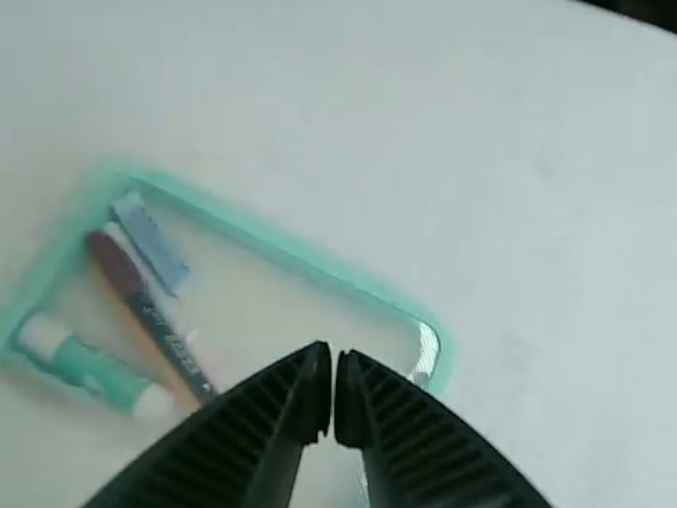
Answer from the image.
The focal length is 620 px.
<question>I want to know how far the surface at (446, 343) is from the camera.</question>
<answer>Close to 0.335m.</answer>
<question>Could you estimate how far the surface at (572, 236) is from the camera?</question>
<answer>0.354m.</answer>
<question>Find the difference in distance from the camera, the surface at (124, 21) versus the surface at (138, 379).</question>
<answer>About 0.050m further away.</answer>
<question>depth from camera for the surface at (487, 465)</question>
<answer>Depth: 0.094m.</answer>
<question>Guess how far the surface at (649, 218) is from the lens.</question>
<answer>Depth: 0.359m.</answer>
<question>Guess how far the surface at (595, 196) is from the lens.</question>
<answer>Its depth is about 0.360m.</answer>
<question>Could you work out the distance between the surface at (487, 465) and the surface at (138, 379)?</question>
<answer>Somewhere around 0.258m.</answer>
